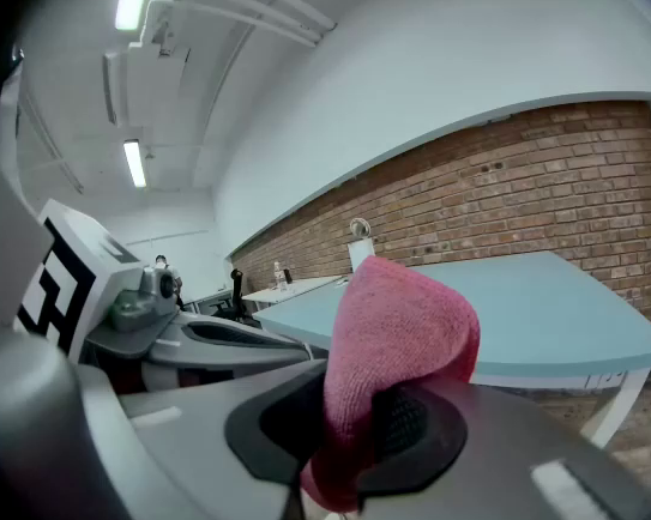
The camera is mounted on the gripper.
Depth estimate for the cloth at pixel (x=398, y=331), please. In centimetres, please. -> 7.7 cm
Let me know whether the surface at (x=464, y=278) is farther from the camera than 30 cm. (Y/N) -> Y
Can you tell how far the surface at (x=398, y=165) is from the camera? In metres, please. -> 0.964 m
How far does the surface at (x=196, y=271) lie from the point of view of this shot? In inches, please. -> 133.8 in
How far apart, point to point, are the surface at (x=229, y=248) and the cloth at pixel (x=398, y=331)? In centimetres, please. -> 374.4 cm
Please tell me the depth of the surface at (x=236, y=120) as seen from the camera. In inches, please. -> 84.8 in
